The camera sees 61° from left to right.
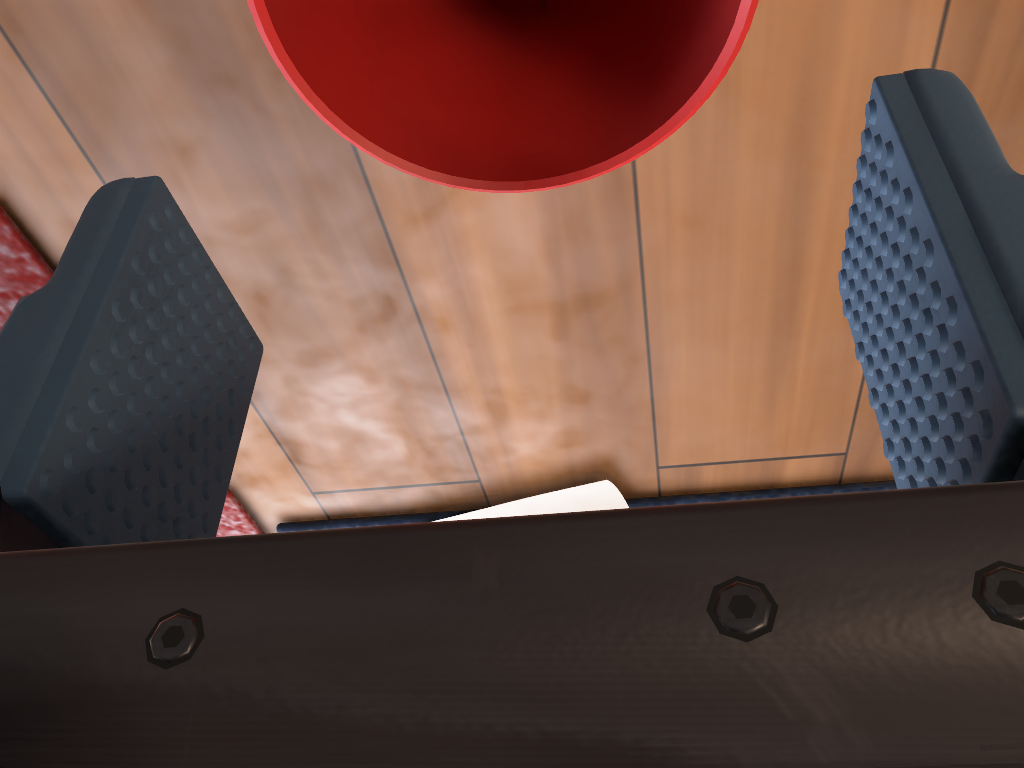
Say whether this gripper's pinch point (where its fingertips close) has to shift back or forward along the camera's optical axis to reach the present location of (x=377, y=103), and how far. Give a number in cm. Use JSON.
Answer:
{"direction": "forward", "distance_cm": 5.5}

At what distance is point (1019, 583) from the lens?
0.059 meters

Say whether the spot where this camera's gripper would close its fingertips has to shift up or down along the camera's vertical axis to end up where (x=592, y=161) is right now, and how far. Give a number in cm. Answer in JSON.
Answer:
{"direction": "up", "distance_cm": 2.4}

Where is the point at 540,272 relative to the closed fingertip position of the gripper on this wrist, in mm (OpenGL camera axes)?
(10, 20, -201)

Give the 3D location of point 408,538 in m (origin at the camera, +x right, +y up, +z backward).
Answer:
(-0.008, -0.012, -0.070)

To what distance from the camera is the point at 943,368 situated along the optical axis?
9.2 cm

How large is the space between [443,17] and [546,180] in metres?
0.062

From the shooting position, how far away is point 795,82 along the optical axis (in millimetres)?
265

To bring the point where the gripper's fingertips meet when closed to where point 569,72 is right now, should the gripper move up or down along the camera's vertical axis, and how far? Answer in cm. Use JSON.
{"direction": "up", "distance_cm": 5.0}

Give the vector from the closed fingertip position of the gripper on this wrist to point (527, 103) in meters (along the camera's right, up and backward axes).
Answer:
(0.003, 0.042, -0.071)

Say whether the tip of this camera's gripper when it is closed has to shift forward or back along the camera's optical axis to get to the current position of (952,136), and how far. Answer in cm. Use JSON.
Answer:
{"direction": "back", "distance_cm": 3.2}

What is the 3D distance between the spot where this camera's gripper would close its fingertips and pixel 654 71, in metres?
0.075

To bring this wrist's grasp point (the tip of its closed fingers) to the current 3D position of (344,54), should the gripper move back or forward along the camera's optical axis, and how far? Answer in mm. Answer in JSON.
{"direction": "forward", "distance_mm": 53}

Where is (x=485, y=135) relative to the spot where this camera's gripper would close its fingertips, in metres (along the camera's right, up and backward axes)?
(-0.007, 0.033, -0.064)

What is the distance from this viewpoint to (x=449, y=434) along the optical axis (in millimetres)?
415

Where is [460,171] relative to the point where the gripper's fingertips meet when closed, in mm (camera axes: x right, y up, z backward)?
(-12, 23, -56)

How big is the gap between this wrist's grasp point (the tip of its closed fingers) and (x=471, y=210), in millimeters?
183

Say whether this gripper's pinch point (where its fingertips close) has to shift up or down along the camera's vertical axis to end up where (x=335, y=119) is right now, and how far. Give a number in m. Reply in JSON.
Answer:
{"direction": "up", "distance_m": 0.030}

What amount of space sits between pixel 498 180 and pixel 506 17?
0.203 ft

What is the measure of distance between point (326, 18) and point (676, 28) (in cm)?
7.3
